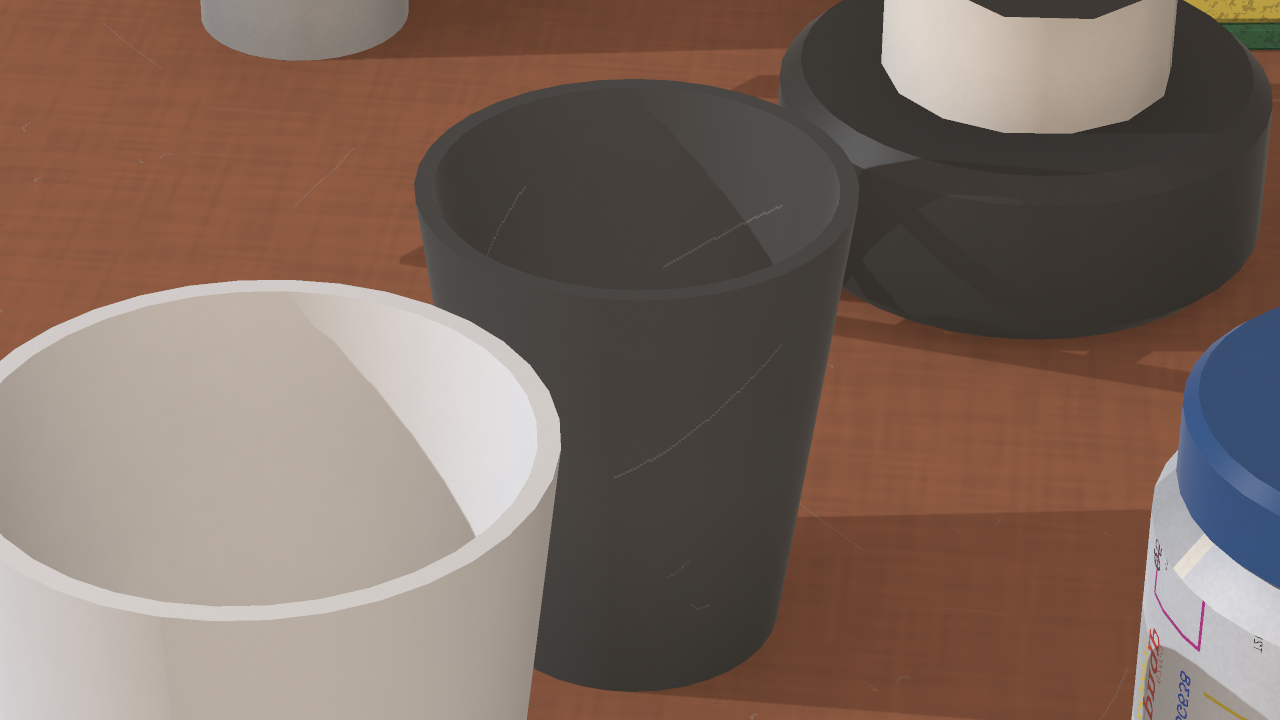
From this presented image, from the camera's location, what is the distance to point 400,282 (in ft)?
2.452

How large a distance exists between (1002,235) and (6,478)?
0.831 ft

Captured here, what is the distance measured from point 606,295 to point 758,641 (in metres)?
0.085

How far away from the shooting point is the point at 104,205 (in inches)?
30.35

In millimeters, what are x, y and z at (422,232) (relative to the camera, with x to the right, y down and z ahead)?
(-34, -20, 612)

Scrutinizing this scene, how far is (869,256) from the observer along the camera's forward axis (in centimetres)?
73.1

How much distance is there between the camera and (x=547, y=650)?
639 mm

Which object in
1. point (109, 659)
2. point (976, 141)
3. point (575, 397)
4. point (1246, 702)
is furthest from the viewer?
point (976, 141)

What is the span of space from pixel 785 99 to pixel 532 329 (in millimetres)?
162

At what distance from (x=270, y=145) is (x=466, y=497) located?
27.2cm

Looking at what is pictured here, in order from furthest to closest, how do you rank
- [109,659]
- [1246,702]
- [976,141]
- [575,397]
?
[976,141] > [575,397] > [1246,702] > [109,659]

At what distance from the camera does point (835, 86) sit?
741 millimetres

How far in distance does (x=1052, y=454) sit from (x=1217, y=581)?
166 millimetres

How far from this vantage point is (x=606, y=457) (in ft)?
1.993

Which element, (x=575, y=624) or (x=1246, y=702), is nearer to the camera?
(x=1246, y=702)

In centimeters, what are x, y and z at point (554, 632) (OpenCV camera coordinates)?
(-1.4, 4.4, 63.5)

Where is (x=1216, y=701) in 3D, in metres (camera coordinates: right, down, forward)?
(0.079, 0.047, 0.539)

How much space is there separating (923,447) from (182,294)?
206 mm

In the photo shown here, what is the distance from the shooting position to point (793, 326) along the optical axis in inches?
23.77

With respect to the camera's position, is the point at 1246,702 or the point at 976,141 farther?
the point at 976,141

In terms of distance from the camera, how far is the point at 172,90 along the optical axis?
0.811m

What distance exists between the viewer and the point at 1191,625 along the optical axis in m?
0.539
